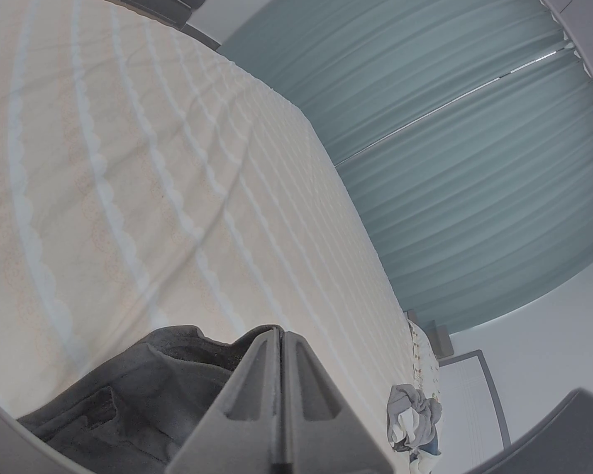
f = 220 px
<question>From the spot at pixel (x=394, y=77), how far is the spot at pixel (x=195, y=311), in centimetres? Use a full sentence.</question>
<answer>Measured point to point, the spot at pixel (x=394, y=77) and the spot at pixel (x=195, y=311) are 176.8 centimeters apart.</answer>
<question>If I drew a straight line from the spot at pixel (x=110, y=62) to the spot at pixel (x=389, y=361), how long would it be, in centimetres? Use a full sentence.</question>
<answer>The spot at pixel (x=389, y=361) lies at a distance from the spot at pixel (x=110, y=62) of about 103.8 centimeters.</answer>
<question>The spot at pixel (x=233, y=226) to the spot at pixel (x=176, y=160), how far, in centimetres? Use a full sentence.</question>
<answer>In the real scene, the spot at pixel (x=233, y=226) and the spot at pixel (x=176, y=160) are separated by 11.9 centimeters, point to point.</answer>
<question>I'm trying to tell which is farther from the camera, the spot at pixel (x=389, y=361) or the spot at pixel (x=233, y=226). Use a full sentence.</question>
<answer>Measured from the camera, the farther of the spot at pixel (x=389, y=361) and the spot at pixel (x=233, y=226) is the spot at pixel (x=389, y=361).</answer>
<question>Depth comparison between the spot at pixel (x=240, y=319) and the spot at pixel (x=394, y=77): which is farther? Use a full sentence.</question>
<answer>From the camera's viewpoint, the farther of the spot at pixel (x=240, y=319) and the spot at pixel (x=394, y=77) is the spot at pixel (x=394, y=77).</answer>
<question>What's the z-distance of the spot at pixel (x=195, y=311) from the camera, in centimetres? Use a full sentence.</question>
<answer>Relative to the camera, the spot at pixel (x=195, y=311) sits at a depth of 19.8 centimeters.</answer>
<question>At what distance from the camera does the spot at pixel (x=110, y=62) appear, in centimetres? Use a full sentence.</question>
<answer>From the viewpoint of this photo, the spot at pixel (x=110, y=62) is 17.3 centimeters away.</answer>
